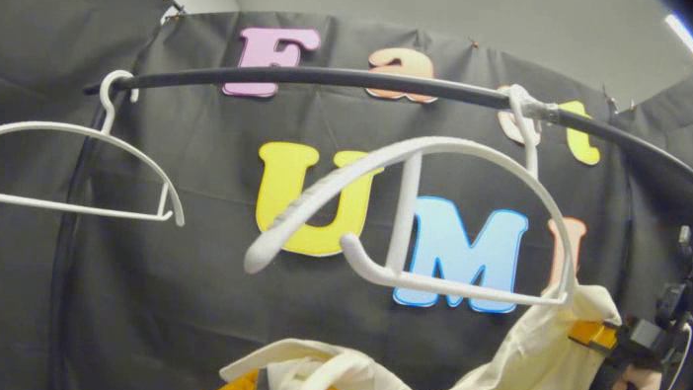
> I need to know which of the spot at [319, 1] and the spot at [342, 308] is farther from the camera.
the spot at [319, 1]
> I need to know which of the spot at [214, 316] and the spot at [274, 50] is farther from the camera.
the spot at [274, 50]
> I need to know which of the spot at [491, 242] and the spot at [217, 25] is farther from the camera.
the spot at [217, 25]
> What's the distance to the spot at [204, 252] from the camera position, in inches?
about 31.0 inches
> How far are the spot at [217, 25] and the spot at [274, 50] from each other, in inches?
about 11.4 inches
